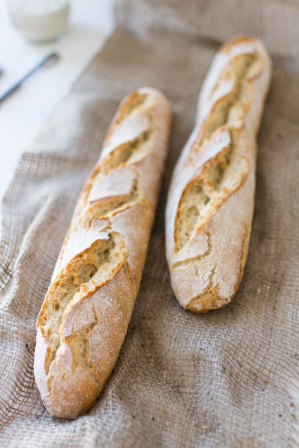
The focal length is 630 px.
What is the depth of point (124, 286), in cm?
51.2
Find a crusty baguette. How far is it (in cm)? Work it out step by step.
Location: (101, 259)
Edges: (56, 416), (151, 90)
Size in the image = sqrt((151 - 56)^2 + (416 - 90)^2) = 340 px
True size: about 28.0 cm
Depth = focal length * true size / size in the image = 630 * 28.0 / 340 = 51.9 cm
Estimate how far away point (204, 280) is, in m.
0.52
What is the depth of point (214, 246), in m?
0.53
